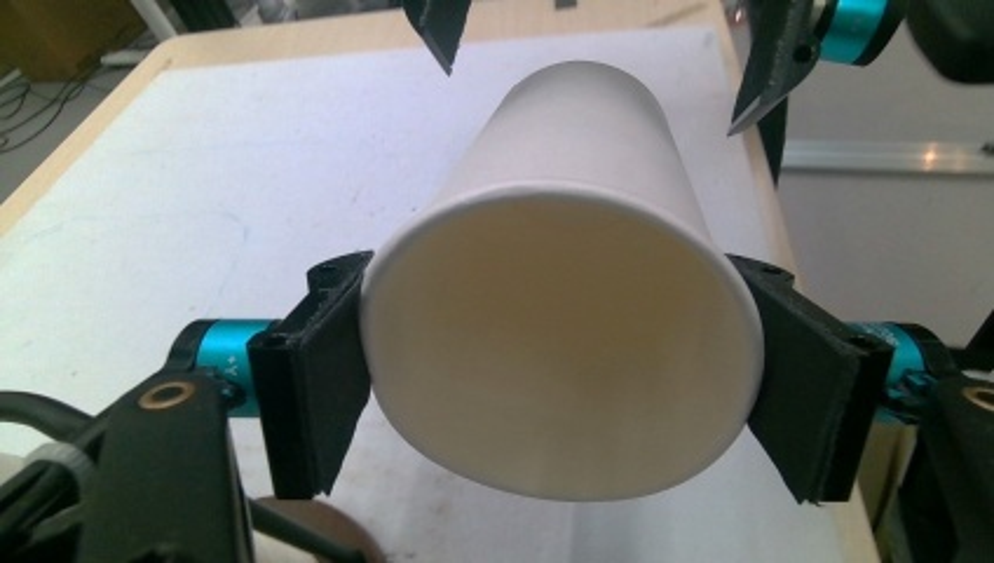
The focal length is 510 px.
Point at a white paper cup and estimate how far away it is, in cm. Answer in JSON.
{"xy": [563, 334], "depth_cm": 8.7}
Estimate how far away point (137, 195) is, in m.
0.370
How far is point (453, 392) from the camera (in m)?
0.095
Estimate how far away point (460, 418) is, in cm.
9.7
